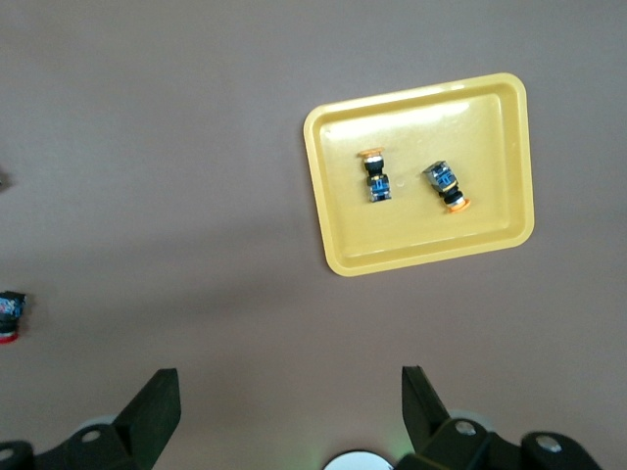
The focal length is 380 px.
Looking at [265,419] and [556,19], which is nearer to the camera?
[556,19]

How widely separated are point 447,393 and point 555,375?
198mm

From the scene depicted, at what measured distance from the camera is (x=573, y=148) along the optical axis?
0.593 m

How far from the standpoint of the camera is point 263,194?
59.6cm

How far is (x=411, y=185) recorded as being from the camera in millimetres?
600

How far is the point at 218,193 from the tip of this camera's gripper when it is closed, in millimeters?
470

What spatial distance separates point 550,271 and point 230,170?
1.813 ft

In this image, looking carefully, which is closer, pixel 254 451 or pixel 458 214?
pixel 458 214

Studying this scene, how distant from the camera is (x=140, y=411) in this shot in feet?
0.385

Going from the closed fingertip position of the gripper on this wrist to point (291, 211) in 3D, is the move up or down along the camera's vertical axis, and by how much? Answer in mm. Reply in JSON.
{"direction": "up", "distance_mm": 99}

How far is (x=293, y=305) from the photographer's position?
0.635 m

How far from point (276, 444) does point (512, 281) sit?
1.665 ft

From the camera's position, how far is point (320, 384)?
665 millimetres

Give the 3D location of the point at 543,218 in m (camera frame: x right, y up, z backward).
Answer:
(0.372, 0.029, -0.615)

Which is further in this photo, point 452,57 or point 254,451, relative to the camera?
point 254,451

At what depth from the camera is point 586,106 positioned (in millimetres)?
580

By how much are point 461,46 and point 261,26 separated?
29.7cm

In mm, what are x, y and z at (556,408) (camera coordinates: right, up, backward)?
(442, -316, -688)

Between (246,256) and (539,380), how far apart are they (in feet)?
1.855

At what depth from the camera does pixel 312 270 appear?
62.3 cm

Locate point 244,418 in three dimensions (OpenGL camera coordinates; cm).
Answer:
(-12.8, -32.7, -67.6)

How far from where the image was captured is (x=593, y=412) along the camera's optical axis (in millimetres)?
691

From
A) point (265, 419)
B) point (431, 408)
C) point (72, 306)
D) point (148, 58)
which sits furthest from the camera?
point (265, 419)

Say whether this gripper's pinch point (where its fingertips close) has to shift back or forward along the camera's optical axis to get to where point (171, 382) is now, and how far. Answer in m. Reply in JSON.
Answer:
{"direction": "back", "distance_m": 0.022}

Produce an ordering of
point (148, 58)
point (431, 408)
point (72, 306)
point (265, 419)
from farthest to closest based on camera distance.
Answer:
1. point (265, 419)
2. point (72, 306)
3. point (148, 58)
4. point (431, 408)

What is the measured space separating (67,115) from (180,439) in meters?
0.577

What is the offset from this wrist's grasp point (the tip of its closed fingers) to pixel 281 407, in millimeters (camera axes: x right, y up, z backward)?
(-50, -246, -509)
